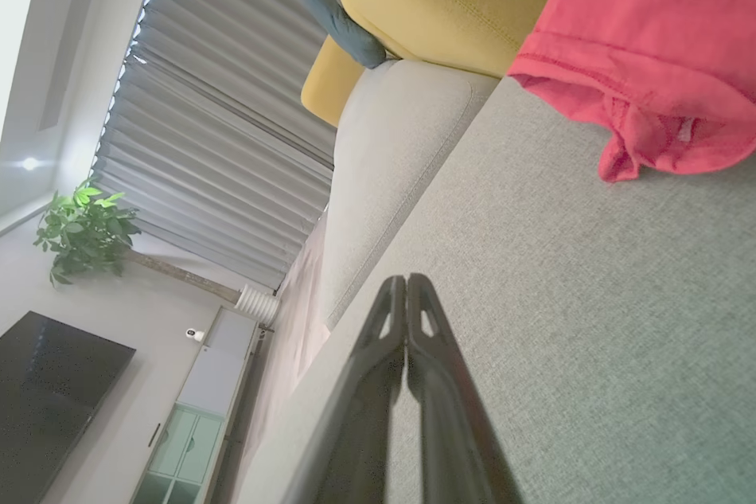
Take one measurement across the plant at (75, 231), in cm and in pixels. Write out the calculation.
True size ≈ 71.7 cm
Opposite edges: (36, 238), (131, 222)
Apparent size = √((131 - 36)² + (238 - 222)²) = 96 px
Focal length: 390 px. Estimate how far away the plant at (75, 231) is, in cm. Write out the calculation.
Depth = focal length × true size / apparent size = 390 × 71.7 / 96 = 291.3 cm
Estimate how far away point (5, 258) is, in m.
2.839
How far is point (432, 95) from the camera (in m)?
0.740
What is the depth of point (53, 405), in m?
2.201
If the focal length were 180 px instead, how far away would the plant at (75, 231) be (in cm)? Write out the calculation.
Depth = focal length × true size / apparent size = 180 × 71.7 / 96 = 134.4 cm
